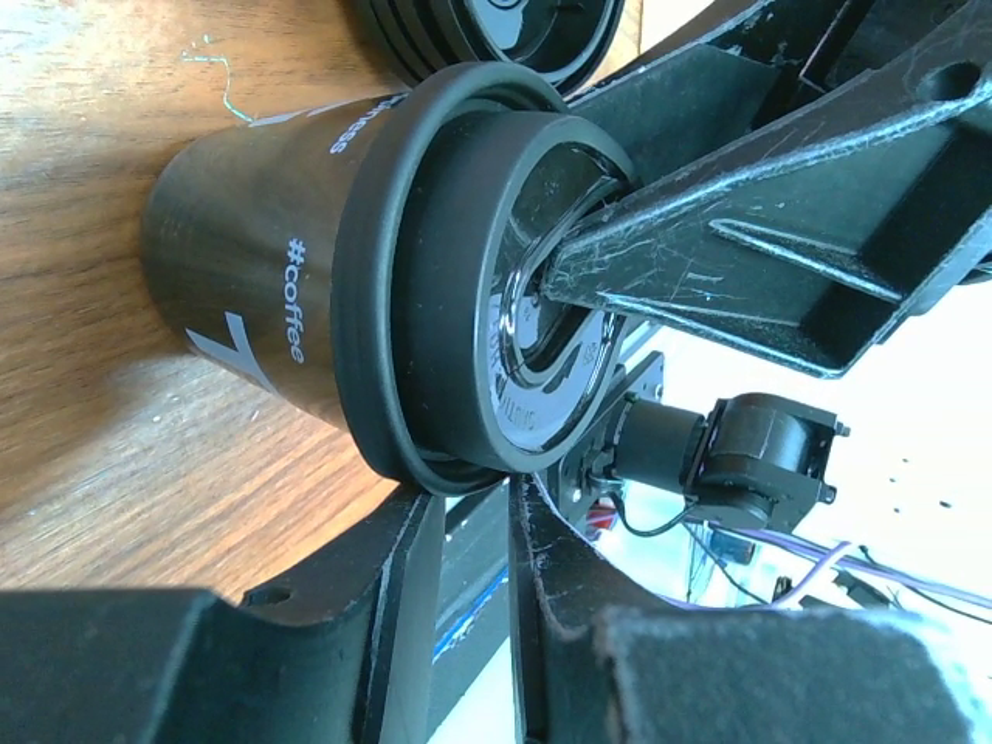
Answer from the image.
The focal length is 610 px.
Tool tip moves 1 inch along its heading. Still short of the black takeout coffee cup at (248,264) afterwards? Answer yes or no.
Answer: No
